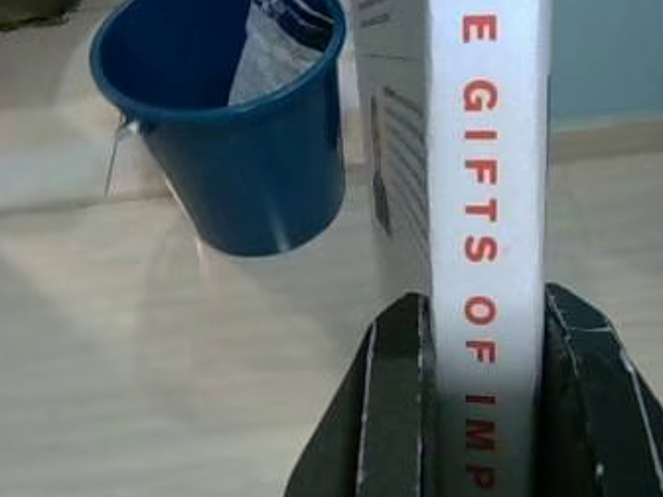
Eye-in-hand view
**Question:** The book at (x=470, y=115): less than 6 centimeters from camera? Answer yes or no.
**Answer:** No.

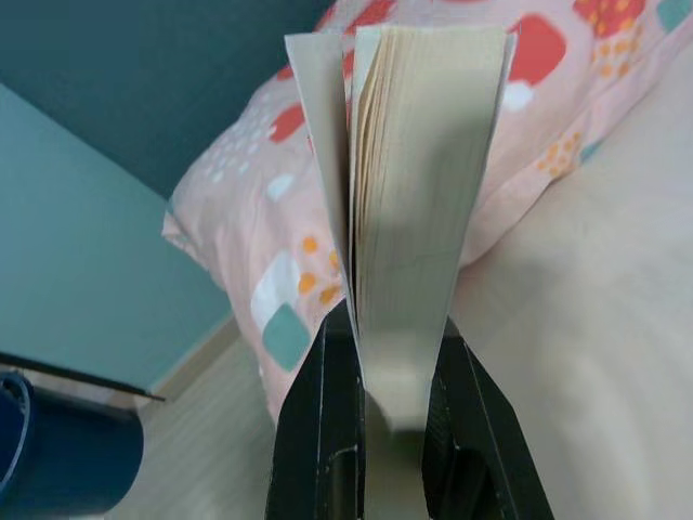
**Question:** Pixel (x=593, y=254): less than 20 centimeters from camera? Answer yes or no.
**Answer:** No.

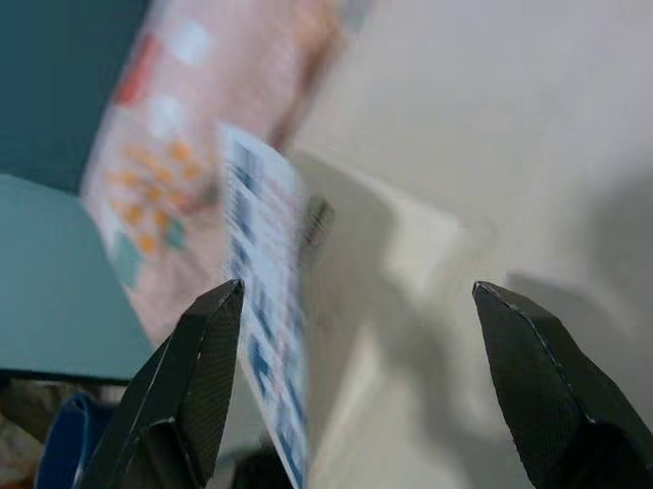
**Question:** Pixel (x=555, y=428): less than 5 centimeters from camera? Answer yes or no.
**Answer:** No.

